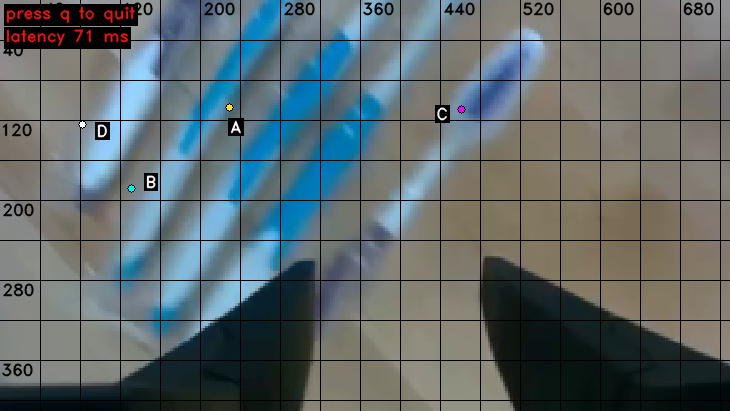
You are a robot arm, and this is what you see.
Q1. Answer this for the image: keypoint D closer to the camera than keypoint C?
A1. No.

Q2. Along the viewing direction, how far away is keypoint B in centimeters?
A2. 17.6 centimeters.

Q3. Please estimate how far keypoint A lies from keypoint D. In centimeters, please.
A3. 6.1 centimeters.

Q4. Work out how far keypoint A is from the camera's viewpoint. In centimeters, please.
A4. 16.0 centimeters.

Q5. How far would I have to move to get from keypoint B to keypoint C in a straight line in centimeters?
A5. 12.2 centimeters.

